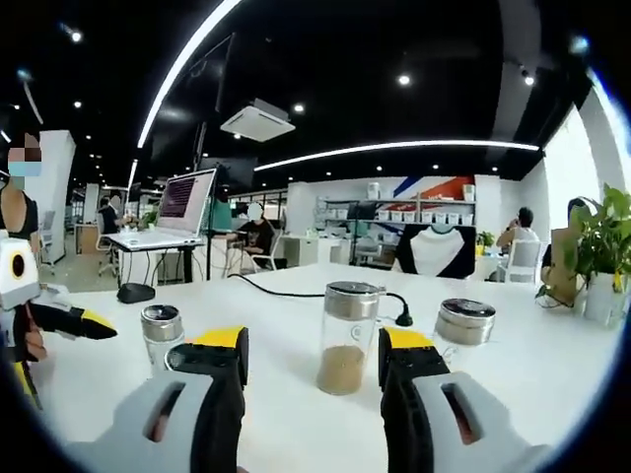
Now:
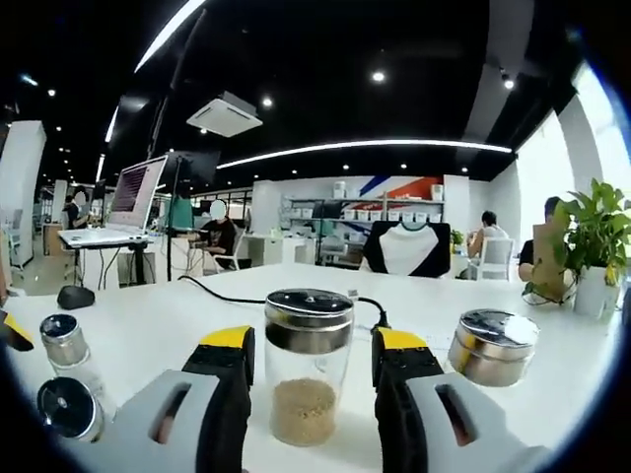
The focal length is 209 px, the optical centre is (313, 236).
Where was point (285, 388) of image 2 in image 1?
moved
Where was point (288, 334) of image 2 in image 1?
moved
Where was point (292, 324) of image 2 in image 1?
moved
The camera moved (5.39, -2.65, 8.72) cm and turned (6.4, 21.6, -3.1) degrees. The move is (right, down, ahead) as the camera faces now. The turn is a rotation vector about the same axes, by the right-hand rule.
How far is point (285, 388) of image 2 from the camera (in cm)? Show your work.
Same point in image 1: it moved, so can't triangulate
Depth ≈ 10.0 cm
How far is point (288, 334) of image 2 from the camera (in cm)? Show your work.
Same point in image 1: it moved, so can't triangulate
Depth ≈ 9.8 cm
